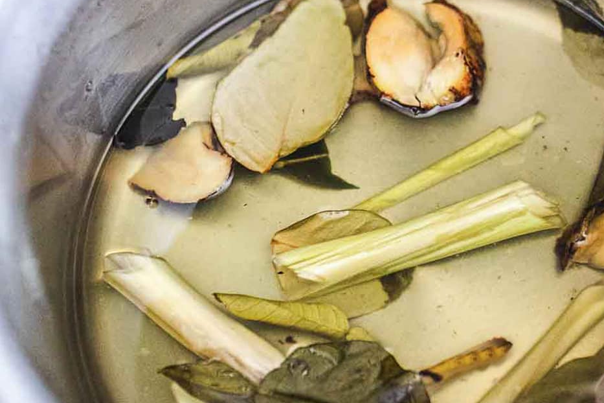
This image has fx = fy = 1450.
Compute the depth of the chopped lemongrass piece near (417, 241) in camera coordinates. Answer in meters. Tell me briefly. Answer: About 0.411m from the camera.
For this image, determine the depth of the point at (140, 372). Answer in meters. Tell me briefly. Answer: Looks like 0.399m.
How far does the camera sit from the point at (424, 311)? Answer in meters. Tell me briefly. Answer: Depth: 0.408m.
From this vantage point, how far off is the point at (129, 361)? Answer in meters. Tell me briefly. Answer: Looks like 0.401m.
Work out how far the point at (297, 51) is from the camera's viewpoint. Answer in meters. Tell me briefly. Answer: That's 0.428m.
how far away is the point at (297, 51) from the point at (140, 372)
Answer in meters. Tell me briefly. Answer: Close to 0.103m.
What is the Euclidean distance between the chopped lemongrass piece near (417, 241) and the point at (129, 361)? Answer in meters. Tell me briefly. Answer: 0.087m or so.
